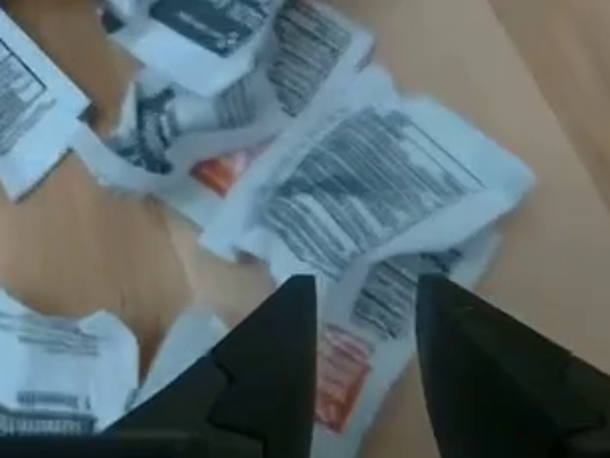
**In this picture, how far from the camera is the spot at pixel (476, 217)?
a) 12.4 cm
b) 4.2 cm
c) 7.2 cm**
a)

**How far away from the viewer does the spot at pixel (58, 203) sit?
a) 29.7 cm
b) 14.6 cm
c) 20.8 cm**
b)

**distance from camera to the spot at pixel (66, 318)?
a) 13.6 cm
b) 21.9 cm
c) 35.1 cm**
a)

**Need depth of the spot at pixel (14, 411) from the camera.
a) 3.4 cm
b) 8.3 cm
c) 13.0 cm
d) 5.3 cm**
c)

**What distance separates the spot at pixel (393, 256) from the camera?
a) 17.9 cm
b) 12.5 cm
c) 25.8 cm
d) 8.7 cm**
b)

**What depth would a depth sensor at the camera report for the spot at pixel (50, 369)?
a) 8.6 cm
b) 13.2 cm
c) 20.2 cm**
b)

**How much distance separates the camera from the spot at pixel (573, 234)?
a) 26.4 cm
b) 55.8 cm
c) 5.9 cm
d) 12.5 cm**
d)

